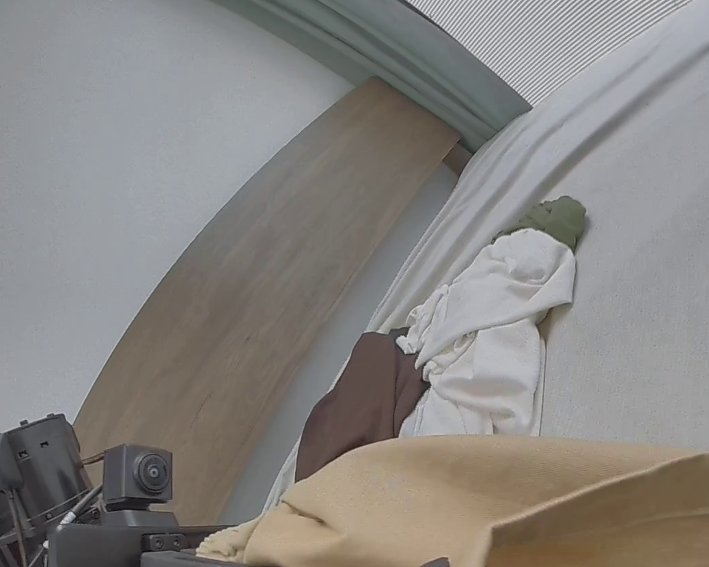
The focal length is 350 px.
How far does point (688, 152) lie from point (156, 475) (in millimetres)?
448

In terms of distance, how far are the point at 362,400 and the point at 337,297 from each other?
534 millimetres

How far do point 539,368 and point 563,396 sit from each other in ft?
0.107

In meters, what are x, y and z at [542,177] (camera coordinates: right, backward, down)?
(0.263, -0.478, -0.169)

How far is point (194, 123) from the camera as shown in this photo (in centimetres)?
107.3

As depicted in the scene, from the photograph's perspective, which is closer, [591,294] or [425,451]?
[425,451]

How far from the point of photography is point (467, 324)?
29.4 centimetres

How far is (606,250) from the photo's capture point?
25.2 cm

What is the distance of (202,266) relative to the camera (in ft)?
2.884

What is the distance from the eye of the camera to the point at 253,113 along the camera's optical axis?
3.762ft

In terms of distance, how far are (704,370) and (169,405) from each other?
0.892 meters

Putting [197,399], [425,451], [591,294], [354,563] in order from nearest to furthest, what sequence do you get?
[354,563] < [425,451] < [591,294] < [197,399]

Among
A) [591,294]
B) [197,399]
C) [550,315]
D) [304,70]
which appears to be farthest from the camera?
[304,70]

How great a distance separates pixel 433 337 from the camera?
36.7cm

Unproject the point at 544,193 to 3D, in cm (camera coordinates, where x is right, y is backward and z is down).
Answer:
(24.6, -44.1, -13.3)

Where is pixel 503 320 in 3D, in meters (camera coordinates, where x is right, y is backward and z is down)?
(0.117, -0.266, 0.027)

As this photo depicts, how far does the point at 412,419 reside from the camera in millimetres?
307

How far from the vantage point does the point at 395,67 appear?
1155 mm

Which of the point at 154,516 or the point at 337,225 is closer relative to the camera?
the point at 154,516

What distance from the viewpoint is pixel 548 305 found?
0.827 feet

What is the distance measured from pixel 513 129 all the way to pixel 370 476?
3.650 feet

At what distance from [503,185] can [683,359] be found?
55.9cm

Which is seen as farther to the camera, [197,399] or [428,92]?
[428,92]
